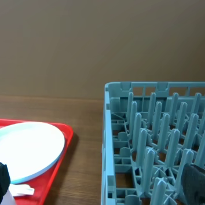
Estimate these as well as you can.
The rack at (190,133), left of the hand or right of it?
right
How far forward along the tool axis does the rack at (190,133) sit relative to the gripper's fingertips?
about 23.4cm
